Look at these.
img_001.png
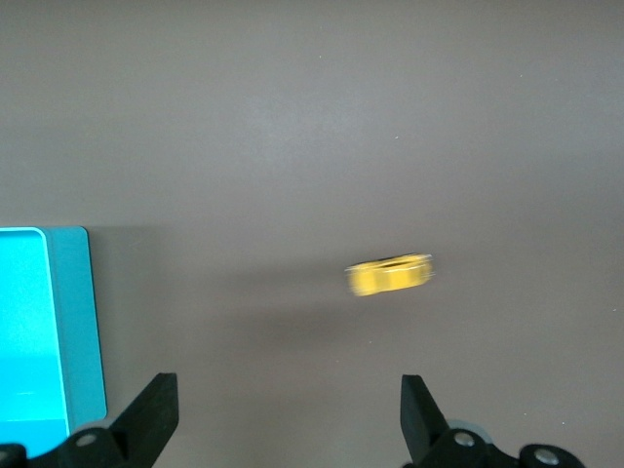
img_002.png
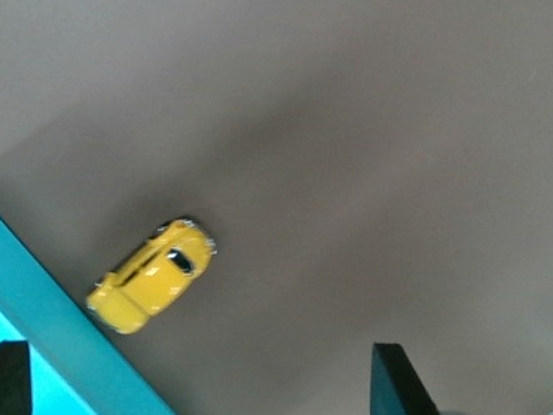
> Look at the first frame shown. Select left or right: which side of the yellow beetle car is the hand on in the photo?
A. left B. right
A
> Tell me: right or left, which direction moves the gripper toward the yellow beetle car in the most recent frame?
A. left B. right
A
